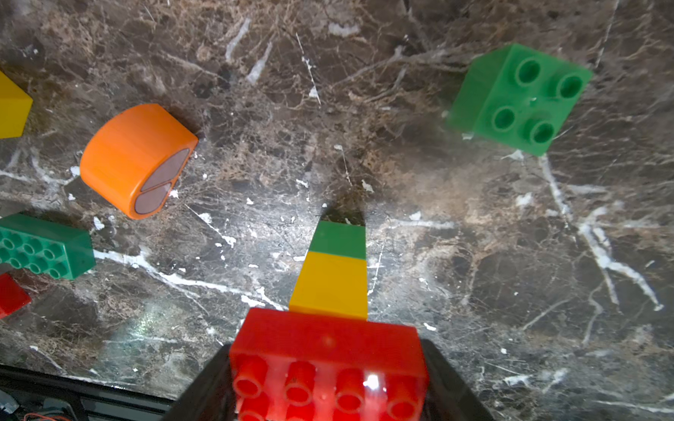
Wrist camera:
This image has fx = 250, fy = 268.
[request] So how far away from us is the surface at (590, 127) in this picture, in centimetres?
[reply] roughly 13.9 cm
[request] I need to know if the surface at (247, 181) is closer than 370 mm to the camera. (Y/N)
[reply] Y
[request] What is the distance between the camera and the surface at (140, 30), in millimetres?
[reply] roughly 140 mm
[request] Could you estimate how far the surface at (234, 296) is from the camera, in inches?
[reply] roughly 8.0 in
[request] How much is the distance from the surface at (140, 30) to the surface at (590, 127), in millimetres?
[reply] roughly 250 mm
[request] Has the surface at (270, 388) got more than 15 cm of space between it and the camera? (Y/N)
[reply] N
